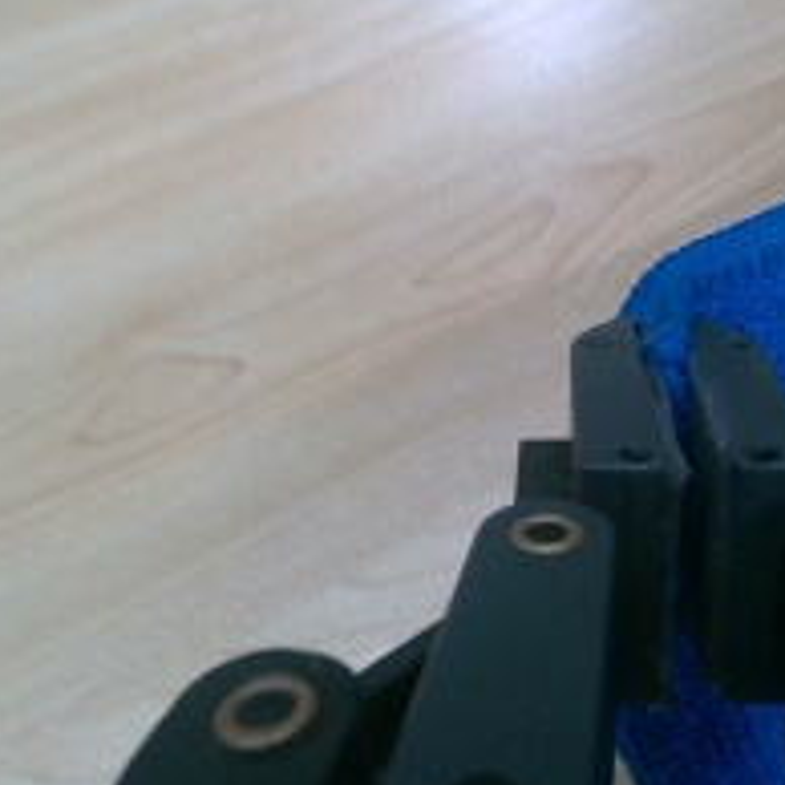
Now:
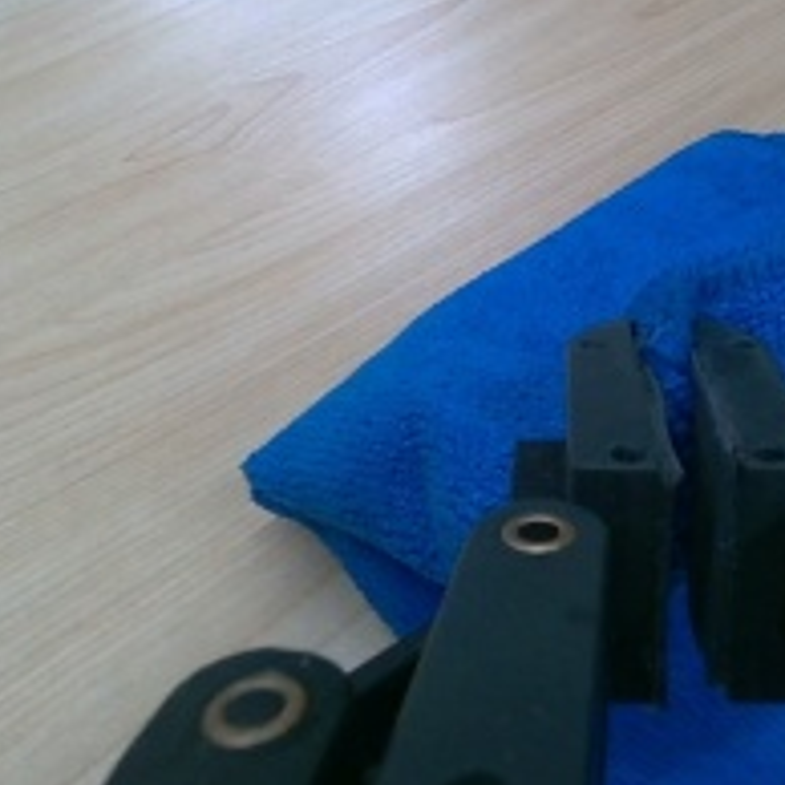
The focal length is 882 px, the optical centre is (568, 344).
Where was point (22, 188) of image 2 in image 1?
[279, 310]
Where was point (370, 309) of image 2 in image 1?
out of view
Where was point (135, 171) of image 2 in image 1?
[432, 306]
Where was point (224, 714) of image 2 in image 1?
on the gripper
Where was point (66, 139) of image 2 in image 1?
[336, 232]
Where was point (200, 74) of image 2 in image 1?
[511, 142]
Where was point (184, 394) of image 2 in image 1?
hidden
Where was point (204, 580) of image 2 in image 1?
out of view
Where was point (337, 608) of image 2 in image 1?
out of view
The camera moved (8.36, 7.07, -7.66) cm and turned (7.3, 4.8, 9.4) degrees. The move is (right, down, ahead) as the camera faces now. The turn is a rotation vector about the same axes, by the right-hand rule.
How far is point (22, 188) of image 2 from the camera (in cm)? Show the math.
Match in image 1: (279, 310)
Lens distortion: small
Corrected for the turn = (279, 310) rotated by (-7.3, -4.8, -9.4) degrees = (200, 479)
Parallax in y = 479 - 188 = 291 px
Pixels from centre = 479 - 344 = 135 px
Depth = (focal length * move down - pixels from centre * move ahead) / parallax = (882 * 7.07 - 135 * (-7.66)) / 291 = (6235.74 - (-1034.1)) / 291 = 7269.84 / 291 = 25.0 cm
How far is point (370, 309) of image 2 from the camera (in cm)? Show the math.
Match in image 1: out of view, so can't triangulate
Depth by eye ~ 22.1 cm
